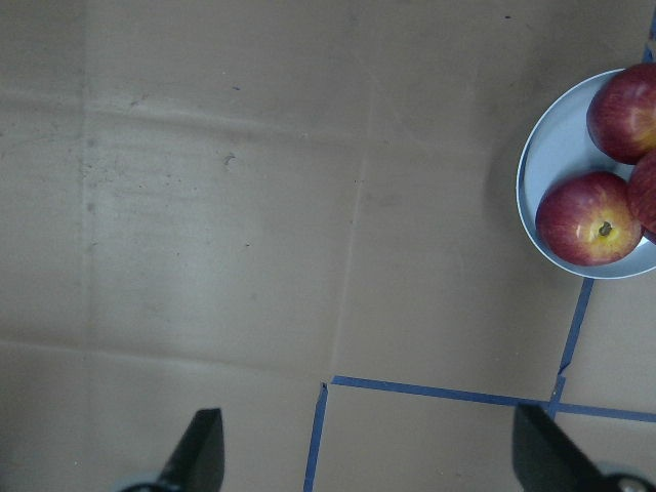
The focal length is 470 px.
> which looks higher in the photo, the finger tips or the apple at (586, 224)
the apple at (586, 224)
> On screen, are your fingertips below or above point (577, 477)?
above
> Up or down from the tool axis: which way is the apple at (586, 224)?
up
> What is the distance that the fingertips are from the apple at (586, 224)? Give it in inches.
11.5
